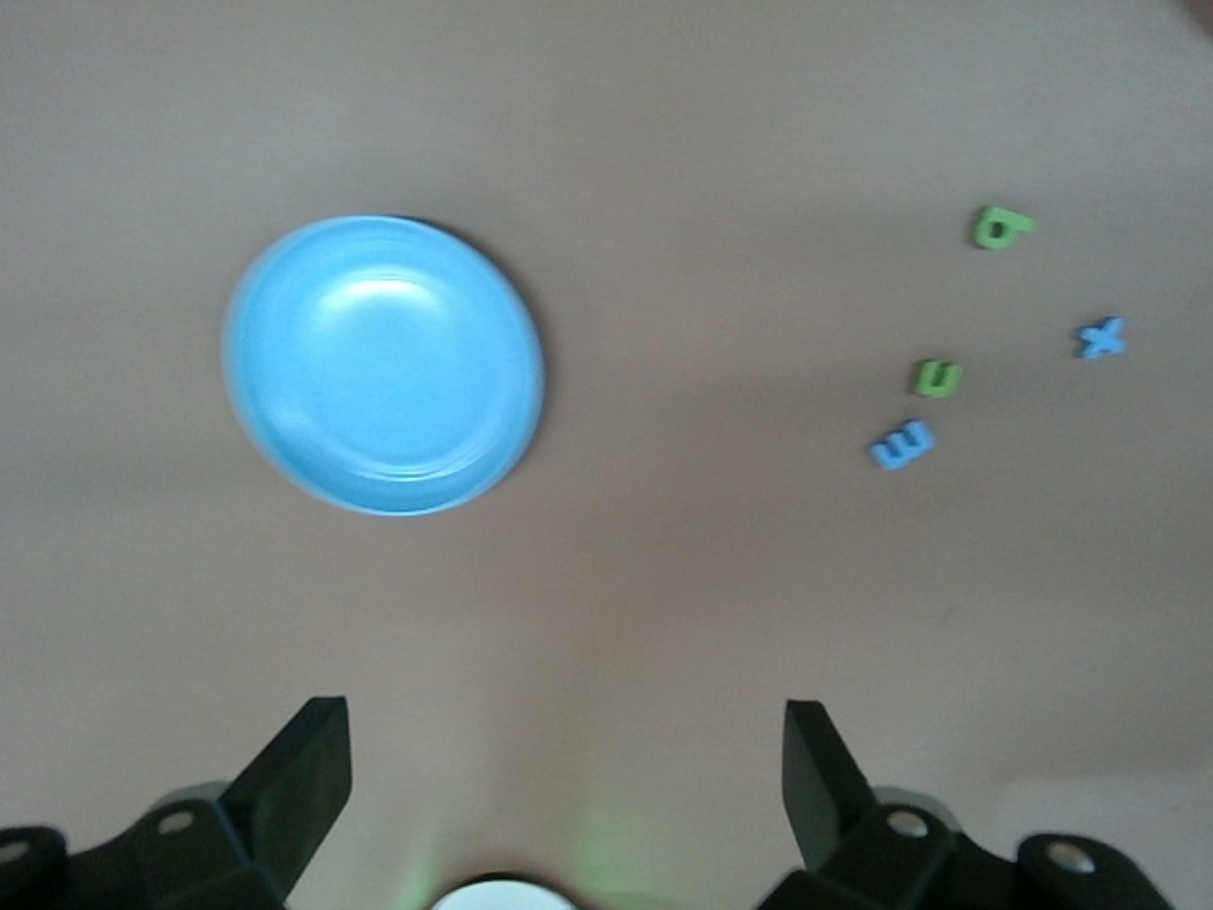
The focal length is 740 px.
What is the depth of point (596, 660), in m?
0.586
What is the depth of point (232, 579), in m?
0.557
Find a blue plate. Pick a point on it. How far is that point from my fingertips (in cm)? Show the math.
Where the fingertips would meet: pixel (566, 741), depth: about 16.4 cm
Blue plate: pixel (385, 361), depth: about 49.5 cm
Forward = object depth - fingertip depth = 49.5 - 16.4 = 33.1 cm
Right of the fingertips: about -14.3 cm
Down from the fingertips: about -13.1 cm
Distance = sqrt(forward^2 + right^2 + down^2) = sqrt(33.1^2 + (-14.3)^2 + (-13.1)^2) = 38.4 cm
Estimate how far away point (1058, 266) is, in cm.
48.2
